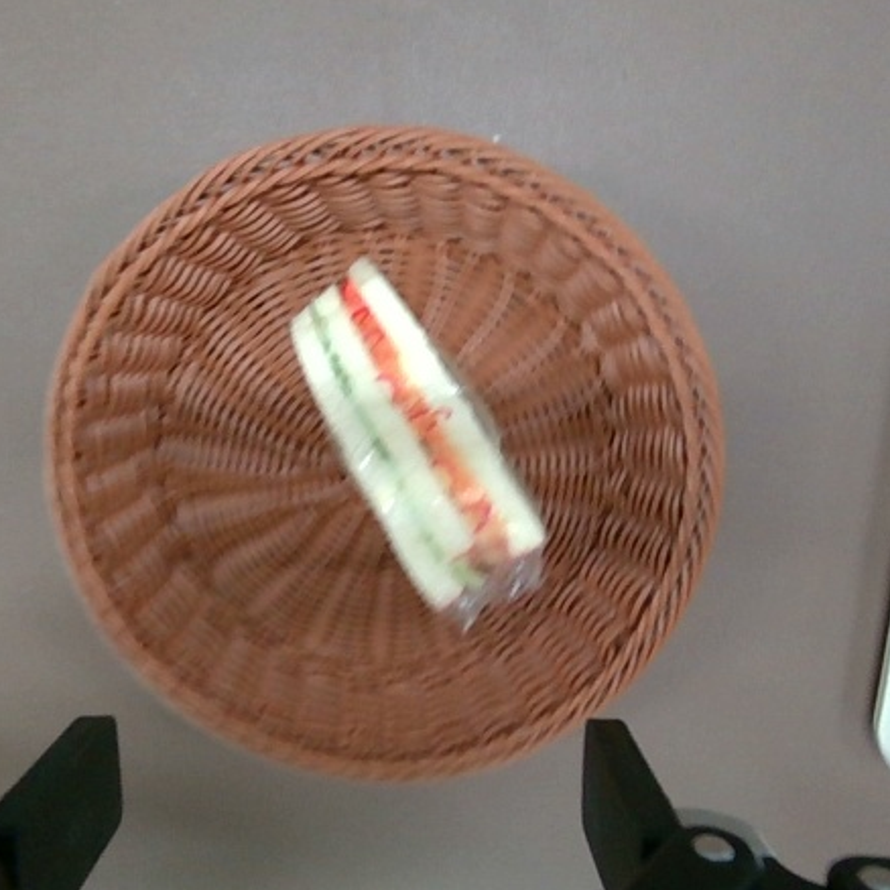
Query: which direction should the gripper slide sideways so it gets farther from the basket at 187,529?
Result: right
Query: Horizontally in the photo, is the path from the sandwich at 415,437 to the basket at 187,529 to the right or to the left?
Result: left
